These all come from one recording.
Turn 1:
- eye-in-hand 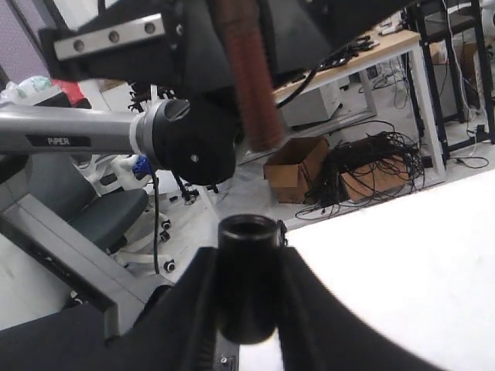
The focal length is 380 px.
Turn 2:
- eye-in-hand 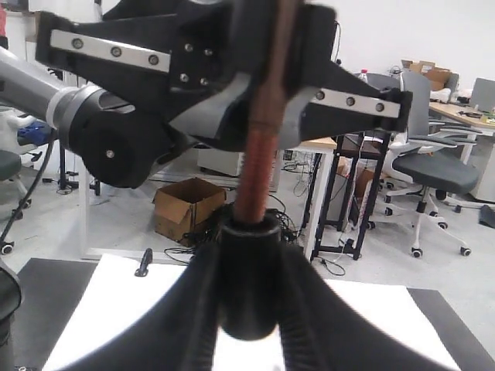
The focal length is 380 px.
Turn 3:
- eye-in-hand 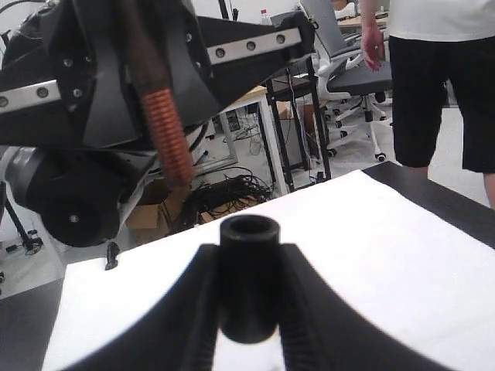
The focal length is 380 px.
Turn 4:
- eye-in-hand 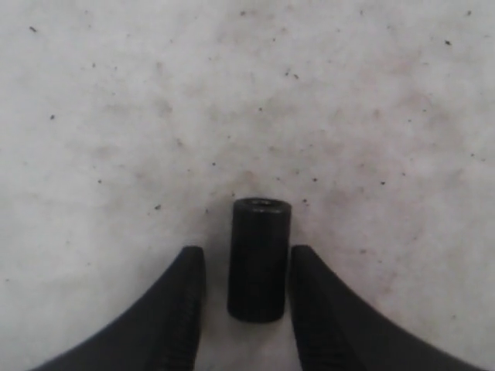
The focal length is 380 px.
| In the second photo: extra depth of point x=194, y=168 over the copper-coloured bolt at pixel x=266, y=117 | 3.17 metres |
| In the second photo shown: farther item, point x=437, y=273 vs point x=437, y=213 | point x=437, y=213 |
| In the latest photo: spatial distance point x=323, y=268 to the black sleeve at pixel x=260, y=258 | 0.02 metres |
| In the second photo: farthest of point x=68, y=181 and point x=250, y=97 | point x=68, y=181 |
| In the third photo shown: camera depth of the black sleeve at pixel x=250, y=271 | 0.10 metres |
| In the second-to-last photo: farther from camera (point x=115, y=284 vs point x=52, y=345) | point x=115, y=284 |
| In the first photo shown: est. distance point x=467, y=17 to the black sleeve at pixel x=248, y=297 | 2.14 metres |
